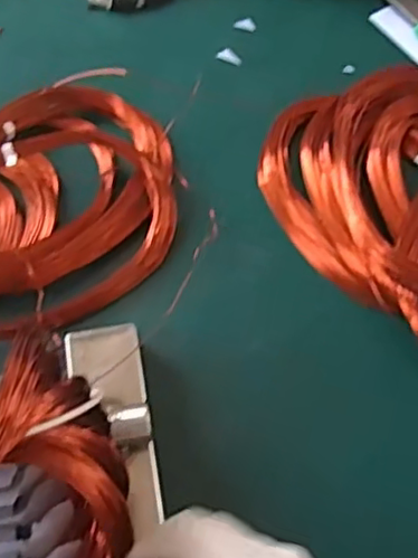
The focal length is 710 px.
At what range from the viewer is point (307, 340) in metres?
0.410

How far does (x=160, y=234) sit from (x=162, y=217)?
0.011 metres

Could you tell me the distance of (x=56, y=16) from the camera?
513mm

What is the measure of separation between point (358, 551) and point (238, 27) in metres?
0.352

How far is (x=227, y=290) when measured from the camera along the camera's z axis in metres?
0.419

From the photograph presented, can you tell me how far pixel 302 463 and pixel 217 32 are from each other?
0.996 feet

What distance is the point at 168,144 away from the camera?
0.453 m

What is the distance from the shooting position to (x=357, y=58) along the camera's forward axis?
1.618ft

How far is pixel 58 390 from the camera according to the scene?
27.7 cm

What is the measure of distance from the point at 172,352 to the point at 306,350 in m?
0.076

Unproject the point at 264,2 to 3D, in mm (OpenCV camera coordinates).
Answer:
(42, -209, 515)

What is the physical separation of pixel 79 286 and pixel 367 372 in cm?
17.1

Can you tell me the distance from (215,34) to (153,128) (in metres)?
0.106

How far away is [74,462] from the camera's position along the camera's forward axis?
293 millimetres

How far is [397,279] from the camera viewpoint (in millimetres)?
407

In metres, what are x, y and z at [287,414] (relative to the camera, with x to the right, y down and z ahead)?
(0.043, 0.073, 0.398)

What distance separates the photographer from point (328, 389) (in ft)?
1.315

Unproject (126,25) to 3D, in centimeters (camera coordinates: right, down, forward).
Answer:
(-6.2, -19.0, 51.0)
